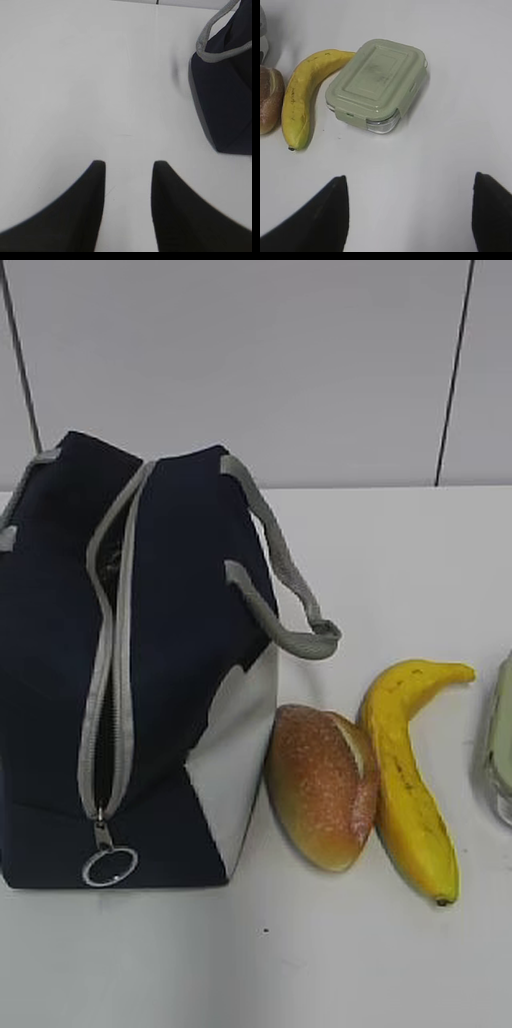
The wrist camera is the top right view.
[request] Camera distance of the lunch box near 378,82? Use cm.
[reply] Around 39.7cm.
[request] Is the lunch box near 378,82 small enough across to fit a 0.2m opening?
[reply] Yes.
